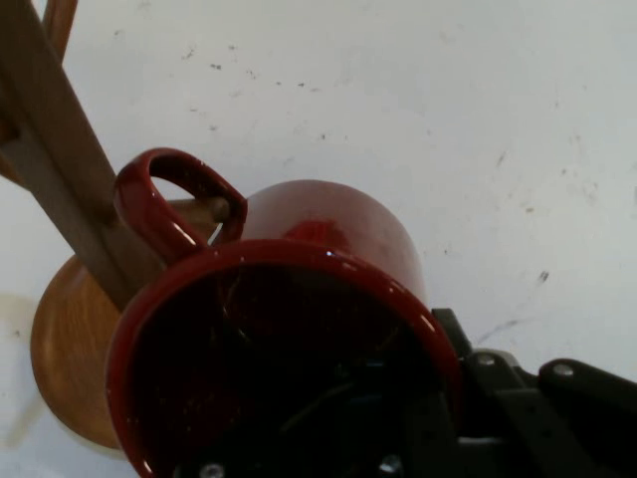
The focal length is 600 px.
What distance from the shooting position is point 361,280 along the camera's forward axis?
0.13 meters

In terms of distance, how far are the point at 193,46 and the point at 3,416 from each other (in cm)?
30.3

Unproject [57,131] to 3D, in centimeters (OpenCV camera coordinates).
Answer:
(-8.4, -3.4, 19.5)

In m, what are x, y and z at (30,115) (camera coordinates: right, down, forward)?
(-0.087, -0.037, 0.182)

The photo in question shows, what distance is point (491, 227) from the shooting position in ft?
1.31

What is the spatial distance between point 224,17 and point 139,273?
30.2 cm

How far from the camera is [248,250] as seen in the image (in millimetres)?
129

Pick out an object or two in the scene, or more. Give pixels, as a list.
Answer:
- red mug [300, 330]

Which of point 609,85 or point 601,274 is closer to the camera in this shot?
point 601,274

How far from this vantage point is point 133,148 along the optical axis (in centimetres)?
43.8

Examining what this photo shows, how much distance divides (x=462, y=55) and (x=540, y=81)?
6.3cm

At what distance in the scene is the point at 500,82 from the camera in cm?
46.4

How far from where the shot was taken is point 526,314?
1.214ft

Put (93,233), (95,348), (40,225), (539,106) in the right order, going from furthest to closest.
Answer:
(539,106)
(40,225)
(95,348)
(93,233)

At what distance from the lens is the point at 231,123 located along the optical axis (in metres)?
0.45

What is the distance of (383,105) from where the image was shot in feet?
1.49

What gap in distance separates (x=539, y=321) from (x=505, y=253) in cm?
4.9

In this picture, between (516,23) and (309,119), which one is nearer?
(309,119)
